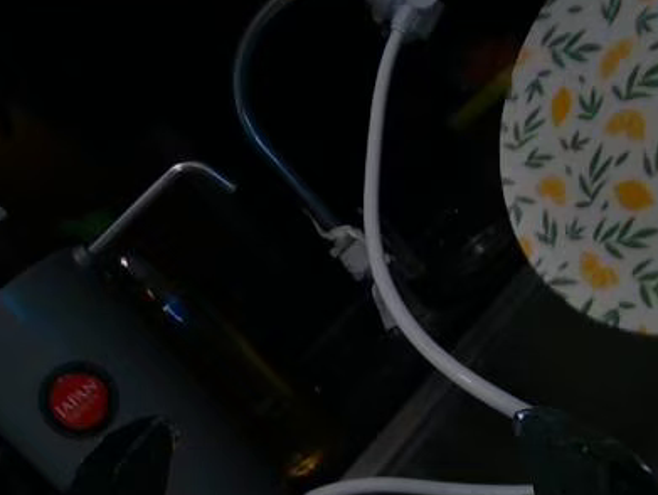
point <127, 283> depth from viewpoint	0.473 meters
point <638, 2> z distance from camera	0.282 meters
sensor-to-point <58, 445> distance	0.404 meters
estimated depth of point <611, 138>	0.287 meters
sensor-to-point <345, 480> distance	0.479 meters
camera depth of point <493, 300>	0.539 meters
